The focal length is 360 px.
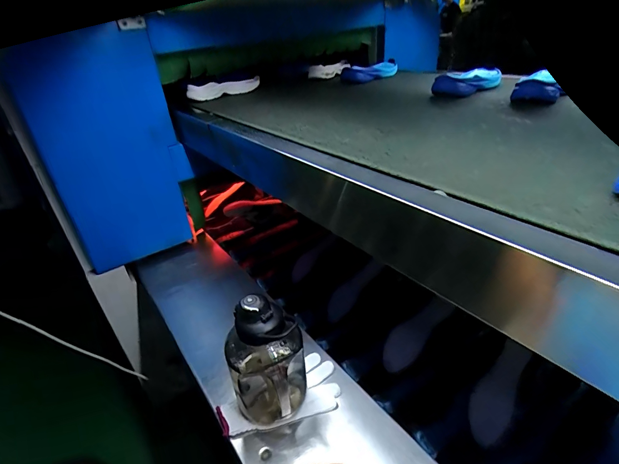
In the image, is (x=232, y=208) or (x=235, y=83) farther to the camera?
(x=232, y=208)

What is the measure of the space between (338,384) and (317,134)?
0.475m

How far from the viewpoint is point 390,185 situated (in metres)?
0.436

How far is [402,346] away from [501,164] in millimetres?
445

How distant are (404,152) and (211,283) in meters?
0.706

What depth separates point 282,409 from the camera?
1.937ft

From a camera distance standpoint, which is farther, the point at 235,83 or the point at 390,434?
the point at 235,83

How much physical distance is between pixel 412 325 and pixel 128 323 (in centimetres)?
96.0

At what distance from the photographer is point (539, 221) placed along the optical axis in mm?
335

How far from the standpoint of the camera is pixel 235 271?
1091 millimetres

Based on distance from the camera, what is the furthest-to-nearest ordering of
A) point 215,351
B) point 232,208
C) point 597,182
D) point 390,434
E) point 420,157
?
point 232,208, point 215,351, point 390,434, point 420,157, point 597,182

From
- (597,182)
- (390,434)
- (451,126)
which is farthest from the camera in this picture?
(451,126)

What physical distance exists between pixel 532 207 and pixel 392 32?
4.436ft

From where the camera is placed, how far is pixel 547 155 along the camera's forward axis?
477 millimetres

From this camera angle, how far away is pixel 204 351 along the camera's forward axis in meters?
0.803

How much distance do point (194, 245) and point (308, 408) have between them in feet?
2.288

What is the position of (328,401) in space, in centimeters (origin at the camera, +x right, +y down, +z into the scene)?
(3.3, 30.5, 64.1)

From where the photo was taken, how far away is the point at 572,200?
37.5cm

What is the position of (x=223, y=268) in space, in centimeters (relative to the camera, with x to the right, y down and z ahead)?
(-26.5, 11.2, 109.7)

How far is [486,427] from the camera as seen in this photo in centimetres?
60.6

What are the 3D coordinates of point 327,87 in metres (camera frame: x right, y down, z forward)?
(0.061, -0.508, 1.254)

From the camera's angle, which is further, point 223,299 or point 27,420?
point 27,420

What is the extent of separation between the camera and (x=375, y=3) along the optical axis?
129.4 centimetres
